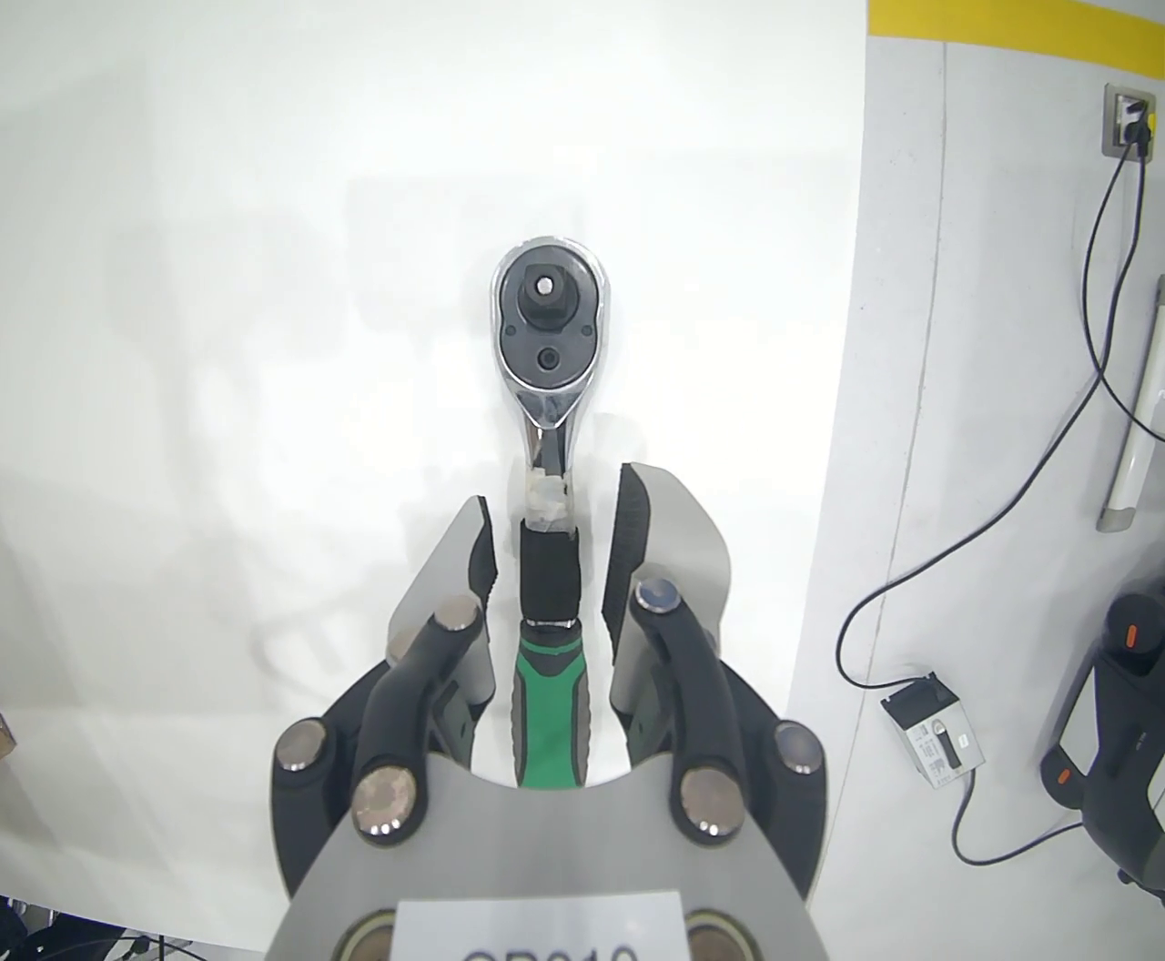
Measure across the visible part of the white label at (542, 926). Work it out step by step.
True size ≈ 3.2 cm
Edges: (395, 926), (684, 926)
Size in the image = 684 - 395 = 289 px
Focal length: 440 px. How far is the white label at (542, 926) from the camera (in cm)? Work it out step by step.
Distance from the camera = focal length × true size / size in the image = 440 × 3.2 / 289 = 4.9 cm
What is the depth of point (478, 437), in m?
0.149
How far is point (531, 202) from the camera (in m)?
0.126
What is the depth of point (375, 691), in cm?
7.2
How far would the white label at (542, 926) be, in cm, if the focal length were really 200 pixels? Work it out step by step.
Distance from the camera = focal length × true size / size in the image = 200 × 3.2 / 289 = 2.2 cm
